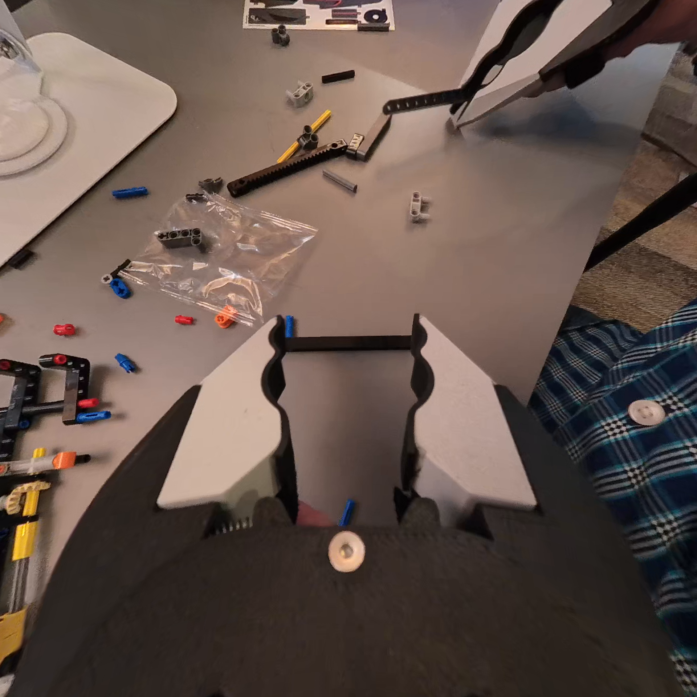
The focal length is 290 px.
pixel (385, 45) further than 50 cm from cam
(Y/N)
N
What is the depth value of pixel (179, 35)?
roughly 28.1 cm
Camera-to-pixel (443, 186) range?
roughly 23.8 cm
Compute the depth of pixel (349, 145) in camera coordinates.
roughly 23.9 cm
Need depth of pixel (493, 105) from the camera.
roughly 22.9 cm
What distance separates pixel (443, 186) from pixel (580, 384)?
roughly 18.8 cm
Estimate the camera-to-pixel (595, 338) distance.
roughly 24.8 cm
